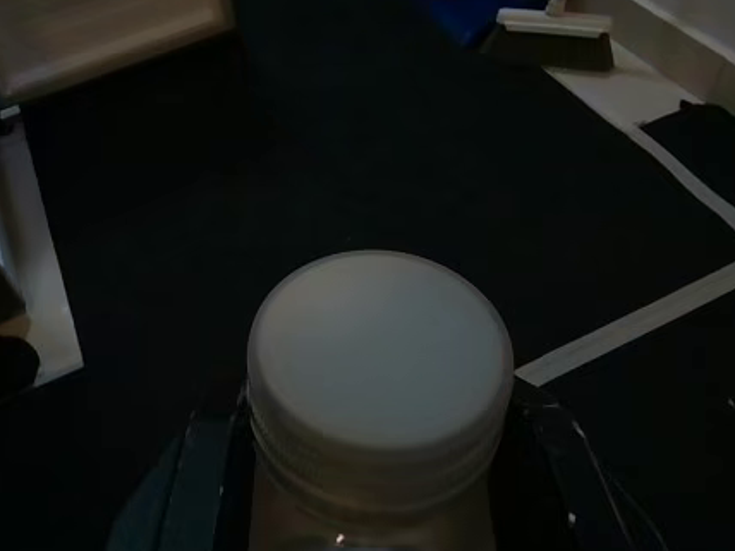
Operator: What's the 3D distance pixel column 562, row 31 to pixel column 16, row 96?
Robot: I'd say 1.09 meters.
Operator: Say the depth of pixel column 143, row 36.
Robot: Approximately 1.40 meters.
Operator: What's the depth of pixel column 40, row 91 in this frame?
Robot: 1.35 meters, roughly.
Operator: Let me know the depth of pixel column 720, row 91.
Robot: Approximately 1.30 meters.
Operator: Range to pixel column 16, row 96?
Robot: Roughly 1.33 meters.
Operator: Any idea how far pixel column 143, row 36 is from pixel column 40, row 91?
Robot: Estimated: 0.23 meters.
